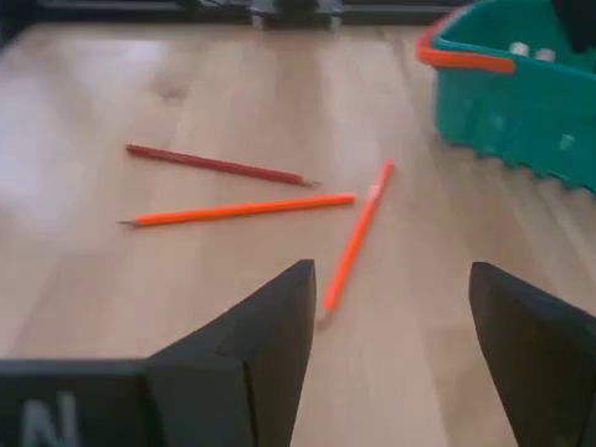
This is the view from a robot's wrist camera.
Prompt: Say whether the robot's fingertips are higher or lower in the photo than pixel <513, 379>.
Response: higher

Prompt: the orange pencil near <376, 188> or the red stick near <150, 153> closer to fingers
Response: the orange pencil

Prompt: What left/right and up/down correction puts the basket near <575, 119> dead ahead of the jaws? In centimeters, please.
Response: right: 14.7 cm, then up: 2.3 cm

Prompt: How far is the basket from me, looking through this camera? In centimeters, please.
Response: 28.8 cm

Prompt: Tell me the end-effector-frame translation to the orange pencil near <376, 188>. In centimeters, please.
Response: right: 0.7 cm, then down: 3.4 cm, then forward: 22.2 cm

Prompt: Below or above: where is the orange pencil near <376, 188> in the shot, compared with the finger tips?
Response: above

